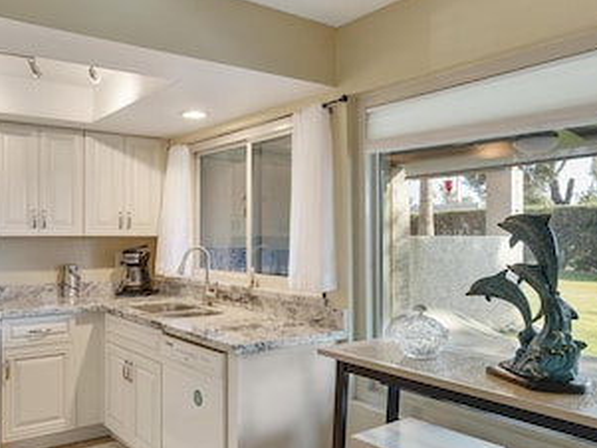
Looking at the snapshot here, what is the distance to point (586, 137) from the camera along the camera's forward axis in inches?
81.0

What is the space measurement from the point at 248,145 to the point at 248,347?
5.05 feet

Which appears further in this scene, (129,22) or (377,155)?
(377,155)

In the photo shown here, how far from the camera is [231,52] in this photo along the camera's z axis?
2425 mm

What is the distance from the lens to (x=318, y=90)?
2.88m

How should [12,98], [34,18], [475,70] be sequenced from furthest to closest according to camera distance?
[12,98], [475,70], [34,18]

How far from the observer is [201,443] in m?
2.49

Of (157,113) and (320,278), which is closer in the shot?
(320,278)

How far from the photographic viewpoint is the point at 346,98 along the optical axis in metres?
2.80

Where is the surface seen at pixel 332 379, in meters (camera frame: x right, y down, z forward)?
(0.16, 0.79, 2.72)

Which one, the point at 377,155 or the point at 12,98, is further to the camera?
the point at 12,98

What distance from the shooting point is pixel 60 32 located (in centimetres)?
198

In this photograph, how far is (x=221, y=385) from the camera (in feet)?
7.76

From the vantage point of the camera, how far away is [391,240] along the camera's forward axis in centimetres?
276

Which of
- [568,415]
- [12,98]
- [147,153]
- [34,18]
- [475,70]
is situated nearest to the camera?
[568,415]

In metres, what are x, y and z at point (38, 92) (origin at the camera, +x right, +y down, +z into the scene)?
(-1.76, -0.88, 3.47)

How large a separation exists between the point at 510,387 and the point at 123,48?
192cm

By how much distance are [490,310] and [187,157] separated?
247cm

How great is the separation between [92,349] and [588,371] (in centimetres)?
287

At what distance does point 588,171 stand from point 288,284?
1.50 metres

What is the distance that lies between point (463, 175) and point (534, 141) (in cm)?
33

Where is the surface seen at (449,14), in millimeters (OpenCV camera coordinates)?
(613, -869, 2349)

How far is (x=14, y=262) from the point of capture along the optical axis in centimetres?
375
